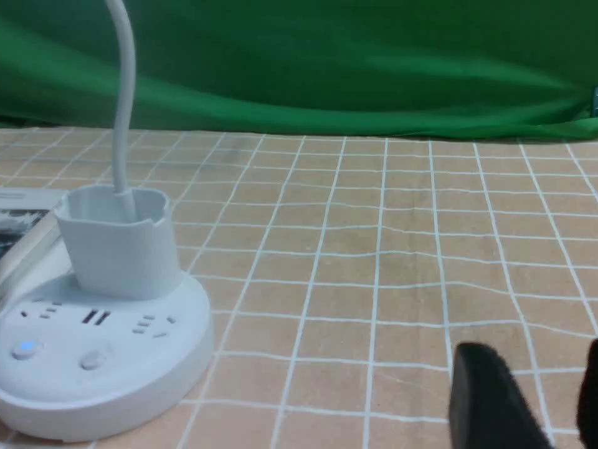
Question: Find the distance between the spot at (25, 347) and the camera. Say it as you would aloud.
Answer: Thirty-three centimetres.

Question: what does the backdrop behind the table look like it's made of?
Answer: draped fabric

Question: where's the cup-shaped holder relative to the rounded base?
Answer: The cup-shaped holder sits on top of the rounded base, toward its back.

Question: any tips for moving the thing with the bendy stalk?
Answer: Lift it by the wide rounded base rather than pulling on the thin stalk.

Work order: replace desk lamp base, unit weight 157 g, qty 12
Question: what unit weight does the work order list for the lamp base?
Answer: The work order lists a unit weight of 157 g.

